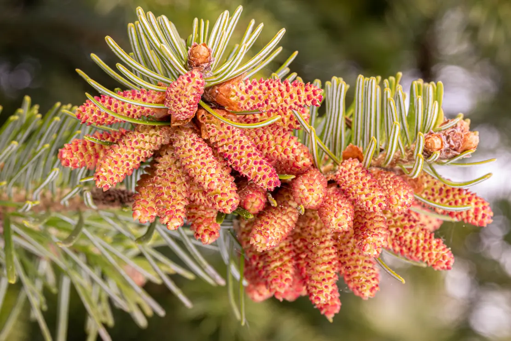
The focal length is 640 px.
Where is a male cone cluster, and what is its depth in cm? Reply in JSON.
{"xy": [195, 146], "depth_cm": 10.2}
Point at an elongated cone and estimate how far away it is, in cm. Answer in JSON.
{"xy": [264, 94], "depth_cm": 10.3}
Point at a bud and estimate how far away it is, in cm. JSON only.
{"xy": [451, 140], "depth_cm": 11.5}
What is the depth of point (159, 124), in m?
0.11
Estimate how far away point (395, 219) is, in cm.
11.6
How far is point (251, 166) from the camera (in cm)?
10.2
